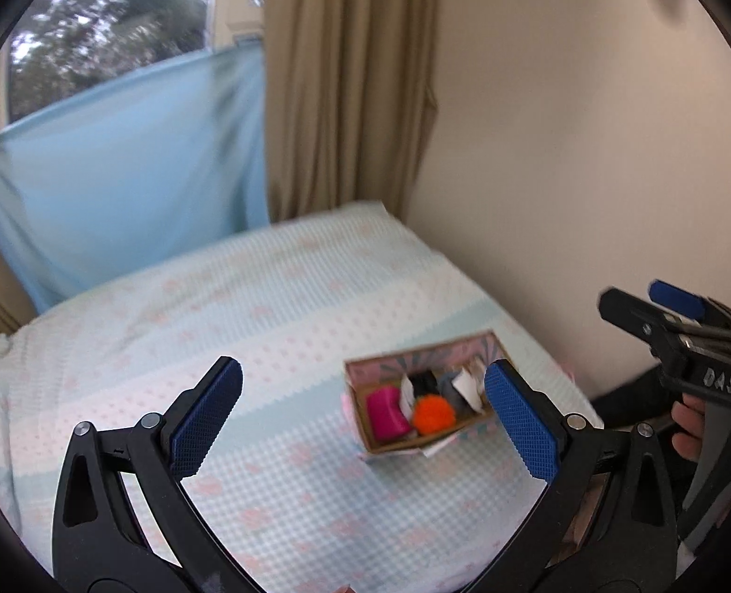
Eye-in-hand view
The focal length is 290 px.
How far do you reckon the point at (314, 83) is from the point at (515, 479) (inches)? Reply in plain English.
=> Roughly 41.4 in.
How far do you reckon the point at (421, 460) is from the point at (460, 192) (inches)? Reply in plain English.
=> Roughly 31.8 in.
How far do you reckon the point at (322, 333) is from the point at (527, 292) (inches)? Reply in plain English.
=> Roughly 24.3 in.
When you look at this photo, can you tell me which of the two, the point at (421, 460) or the point at (314, 83), is positioned farther away from the camera that took it? Reply in plain English.
=> It would be the point at (314, 83).
